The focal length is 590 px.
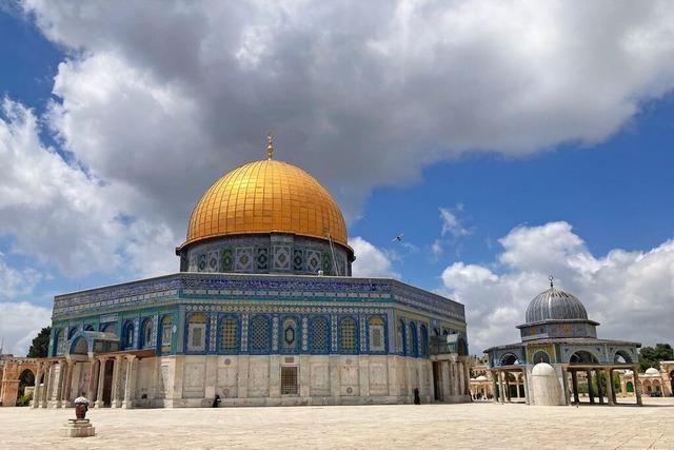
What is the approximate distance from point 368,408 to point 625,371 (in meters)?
37.8

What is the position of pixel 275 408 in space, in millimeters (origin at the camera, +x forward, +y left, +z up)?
(25469, 2666, -7929)

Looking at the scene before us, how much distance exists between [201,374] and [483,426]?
16685 millimetres

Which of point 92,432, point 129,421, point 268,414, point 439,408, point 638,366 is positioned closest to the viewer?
point 92,432

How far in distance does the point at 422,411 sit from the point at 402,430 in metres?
9.68

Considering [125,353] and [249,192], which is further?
[249,192]

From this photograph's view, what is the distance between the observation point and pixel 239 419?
679 inches

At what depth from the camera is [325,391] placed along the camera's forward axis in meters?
28.2

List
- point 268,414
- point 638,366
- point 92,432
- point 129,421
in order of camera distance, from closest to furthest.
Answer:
1. point 92,432
2. point 129,421
3. point 268,414
4. point 638,366

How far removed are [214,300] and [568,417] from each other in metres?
17.2

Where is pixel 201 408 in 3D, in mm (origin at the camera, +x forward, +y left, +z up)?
(26125, 6007, -8134)

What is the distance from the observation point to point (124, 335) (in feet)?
98.1

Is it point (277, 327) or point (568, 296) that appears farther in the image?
point (568, 296)

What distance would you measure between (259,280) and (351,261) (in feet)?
32.9

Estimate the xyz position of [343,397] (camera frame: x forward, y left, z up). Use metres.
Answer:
(28.12, -0.33, -8.25)

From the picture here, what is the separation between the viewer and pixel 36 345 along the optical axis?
54.7 metres

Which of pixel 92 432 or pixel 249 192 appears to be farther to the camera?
pixel 249 192

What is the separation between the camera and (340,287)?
2991 cm

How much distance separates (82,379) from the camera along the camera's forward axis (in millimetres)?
30312

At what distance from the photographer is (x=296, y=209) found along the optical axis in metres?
33.8

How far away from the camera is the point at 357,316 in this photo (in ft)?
97.3

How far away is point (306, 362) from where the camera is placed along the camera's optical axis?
2838 cm

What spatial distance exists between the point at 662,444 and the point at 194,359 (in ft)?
71.2
